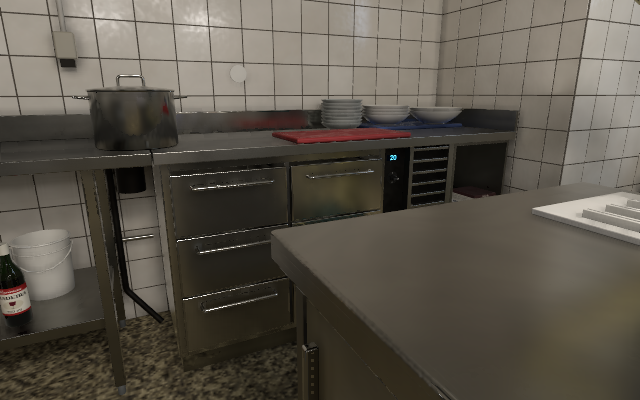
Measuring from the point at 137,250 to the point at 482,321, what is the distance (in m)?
1.82

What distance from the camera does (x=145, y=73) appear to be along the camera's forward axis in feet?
5.52

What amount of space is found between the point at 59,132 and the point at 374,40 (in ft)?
5.15

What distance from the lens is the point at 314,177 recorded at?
1461mm

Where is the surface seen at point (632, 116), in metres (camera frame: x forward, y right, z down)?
(1.880, 1.505, -0.402)

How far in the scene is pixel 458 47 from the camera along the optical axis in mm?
2187

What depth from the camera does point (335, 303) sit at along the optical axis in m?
0.37

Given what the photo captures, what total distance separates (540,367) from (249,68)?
183.0 cm

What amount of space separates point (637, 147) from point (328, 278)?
88.95 inches

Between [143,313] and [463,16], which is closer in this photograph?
[143,313]

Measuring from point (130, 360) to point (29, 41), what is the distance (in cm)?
131.2

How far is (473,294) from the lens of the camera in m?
0.36

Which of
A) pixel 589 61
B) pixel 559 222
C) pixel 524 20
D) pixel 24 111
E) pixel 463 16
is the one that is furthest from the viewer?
pixel 463 16

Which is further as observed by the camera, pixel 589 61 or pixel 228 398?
pixel 589 61

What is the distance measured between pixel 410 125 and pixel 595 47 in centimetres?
82.7

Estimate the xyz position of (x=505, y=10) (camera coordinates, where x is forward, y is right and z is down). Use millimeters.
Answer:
(1898, 902, -922)

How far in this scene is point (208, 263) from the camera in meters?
1.40

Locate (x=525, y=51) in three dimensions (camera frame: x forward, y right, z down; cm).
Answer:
(182.8, 96.2, -69.5)

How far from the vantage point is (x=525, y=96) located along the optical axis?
1855mm

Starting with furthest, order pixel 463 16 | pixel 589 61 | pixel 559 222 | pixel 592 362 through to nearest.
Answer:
pixel 463 16 → pixel 589 61 → pixel 559 222 → pixel 592 362

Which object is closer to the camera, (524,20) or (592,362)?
(592,362)

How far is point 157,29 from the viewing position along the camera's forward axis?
1.66 meters

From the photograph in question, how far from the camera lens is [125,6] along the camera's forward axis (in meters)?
1.59
